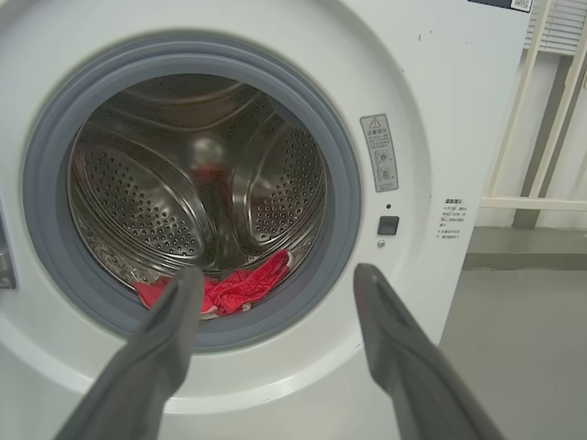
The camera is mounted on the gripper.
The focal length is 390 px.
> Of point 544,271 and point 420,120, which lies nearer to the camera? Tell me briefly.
Comparing point 544,271 with point 420,120, the nearer to the camera is point 420,120.
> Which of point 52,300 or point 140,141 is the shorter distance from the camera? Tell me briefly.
Checking point 52,300 against point 140,141, the one with less depth is point 52,300.
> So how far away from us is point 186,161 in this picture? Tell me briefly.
Relative to the camera, point 186,161 sits at a depth of 737mm.
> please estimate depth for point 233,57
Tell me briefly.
Relative to the camera, point 233,57 sits at a depth of 350mm.
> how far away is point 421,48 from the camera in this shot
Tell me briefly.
The depth of point 421,48 is 362mm.
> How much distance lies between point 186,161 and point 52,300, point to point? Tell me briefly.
Point 186,161 and point 52,300 are 399mm apart.
